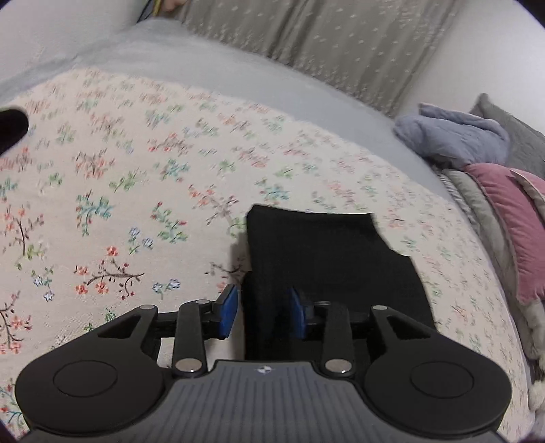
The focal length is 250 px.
Who is nearer to the camera, the grey sheet at (238, 75) or the floral bedspread at (119, 190)?
The closer one is the floral bedspread.

Who is nearer to the camera, the black pants at (324, 258) or the blue-grey blanket at (453, 136)?
The closer one is the black pants.

Who is nearer to the camera, the spot at (243, 240) or the spot at (231, 76)?
The closer one is the spot at (243, 240).

Who is nearer to the camera, the spot at (405, 350) or the spot at (380, 214)?
The closer one is the spot at (405, 350).

